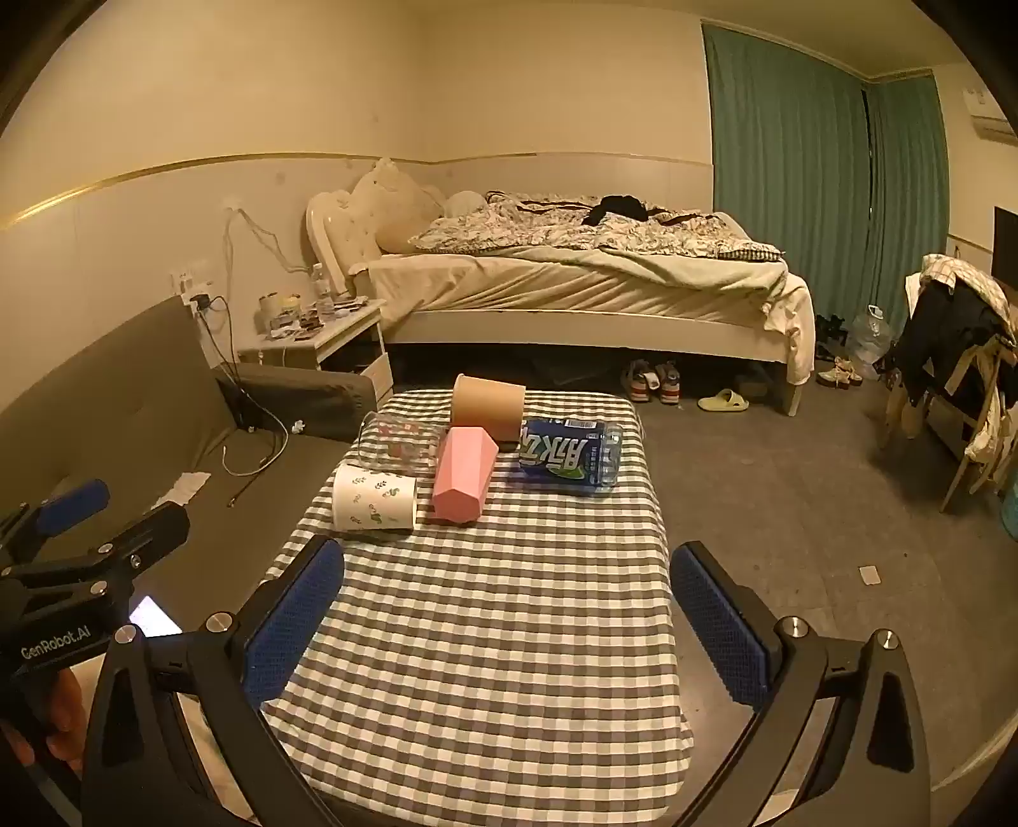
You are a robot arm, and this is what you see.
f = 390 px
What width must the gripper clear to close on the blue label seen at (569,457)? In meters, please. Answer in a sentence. The estimated width of the blue label seen at (569,457) is 0.086 m.
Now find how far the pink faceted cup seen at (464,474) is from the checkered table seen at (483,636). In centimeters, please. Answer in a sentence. The real-world distance between the checkered table seen at (483,636) and the pink faceted cup seen at (464,474) is approximately 16.3 cm.
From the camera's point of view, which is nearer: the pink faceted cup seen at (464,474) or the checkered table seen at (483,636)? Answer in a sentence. Between the pink faceted cup seen at (464,474) and the checkered table seen at (483,636), the one closer to the camera is the checkered table.
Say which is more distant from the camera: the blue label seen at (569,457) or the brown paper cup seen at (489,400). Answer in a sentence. Between the blue label seen at (569,457) and the brown paper cup seen at (489,400), the object deeper in the scene is the brown paper cup.
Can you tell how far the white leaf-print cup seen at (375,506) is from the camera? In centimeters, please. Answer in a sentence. The white leaf-print cup seen at (375,506) is at a depth of 35.9 cm.
